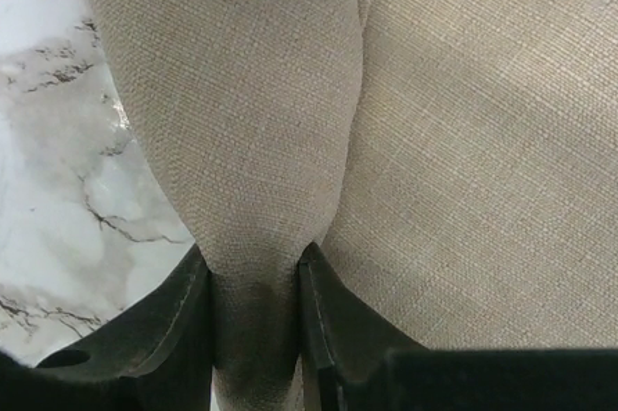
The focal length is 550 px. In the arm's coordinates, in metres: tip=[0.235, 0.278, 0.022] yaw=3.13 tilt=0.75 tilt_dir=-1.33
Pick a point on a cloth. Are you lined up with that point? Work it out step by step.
Cloth: at (437, 67)
Spot straight below the gripper: (260, 255)
Error right in the image ≈ 0.045 m
Error up in the image ≈ 0.050 m
Image right, in the arm's axes = (cos(yaw), sin(yaw)) = (cos(3.13), sin(3.13)) = (-1.000, 0.012)
Image up, in the arm's axes = (-sin(yaw), cos(yaw)) = (-0.012, -1.000)
Move = error right × image right + error up × image up = 0.045 × (-1.000, 0.012) + 0.050 × (-0.012, -1.000) = (-0.046, -0.049) m
Goal = tip + move = (0.235, 0.278) + (-0.046, -0.049) = (0.189, 0.229) m
Distance to move = √((-0.046)² + (-0.049)²) = 0.067 m
Lined up (within 0.02 m)? 0.067 ≥ 0.02, so no
